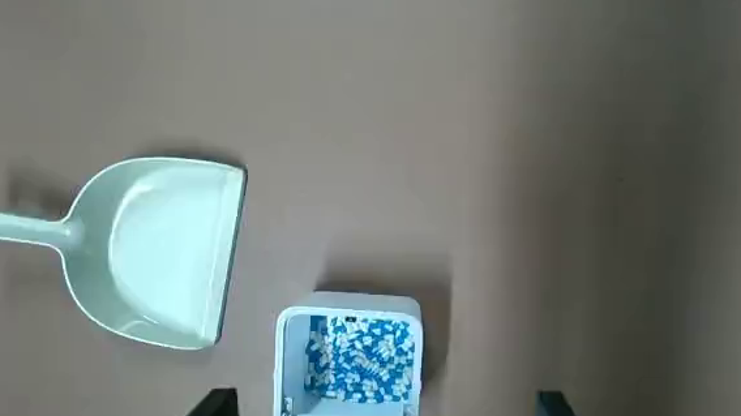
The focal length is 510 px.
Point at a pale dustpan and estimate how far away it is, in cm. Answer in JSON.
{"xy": [144, 240], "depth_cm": 63.0}
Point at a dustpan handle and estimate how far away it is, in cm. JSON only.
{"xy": [59, 234], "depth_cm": 57.1}
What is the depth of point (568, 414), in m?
0.12
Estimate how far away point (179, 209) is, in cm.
62.7
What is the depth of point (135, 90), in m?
0.62
